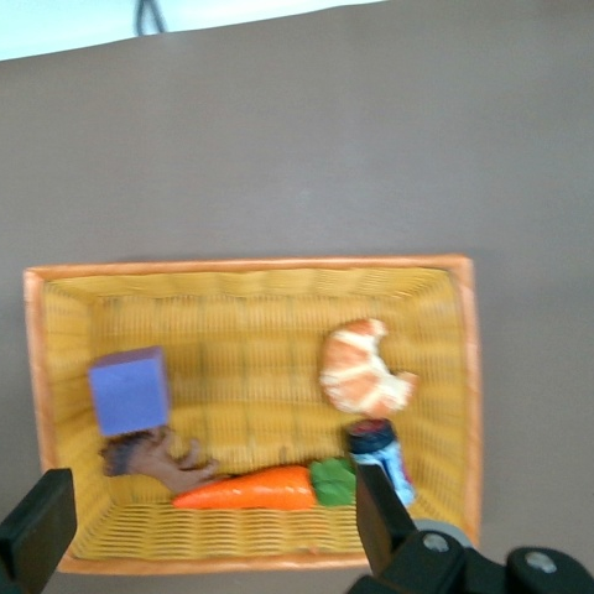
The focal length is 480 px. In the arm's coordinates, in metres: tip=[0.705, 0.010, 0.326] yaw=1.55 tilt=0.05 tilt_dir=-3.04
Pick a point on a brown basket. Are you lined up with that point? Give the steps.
Brown basket: at (239, 327)
Going straight down, the gripper lands at: (237, 336)
Error right in the image ≈ 0.002 m
Error up in the image ≈ 0.009 m
Image right, in the arm's axes = (cos(yaw), sin(yaw)) = (cos(1.55), sin(1.55)) = (0.021, 1.000)
Image up, in the arm's axes = (-sin(yaw), cos(yaw)) = (-1.000, 0.021)
Move = error right × image right + error up × image up = 0.002 × (0.021, 1.000) + 0.009 × (-1.000, 0.021) = (-0.009, 0.002) m
Goal = tip + move = (0.705, 0.010) + (-0.009, 0.002) = (0.696, 0.012) m
Length of the move = √((-0.009)² + 0.002²) = 0.009 m
Lined up (within 0.02 m)? 0.009 < 0.02, so yes
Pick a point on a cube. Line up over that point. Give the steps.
Cube: at (129, 386)
Going straight down, the gripper lands at: (237, 336)
Error right in the image ≈ -0.096 m
Error up in the image ≈ -0.035 m
Image right, in the arm's axes = (cos(yaw), sin(yaw)) = (cos(1.55), sin(1.55)) = (0.021, 1.000)
Image up, in the arm's axes = (-sin(yaw), cos(yaw)) = (-1.000, 0.021)
Move = error right × image right + error up × image up = -0.096 × (0.021, 1.000) + (-0.035) × (-1.000, 0.021) = (0.033, -0.097) m
Goal = tip + move = (0.705, 0.010) + (0.033, -0.097) = (0.738, -0.087) m
Length of the move = √(0.033² + (-0.097)²) = 0.102 m
Already lined up (within 0.02 m)? 0.102 ≥ 0.02, so no
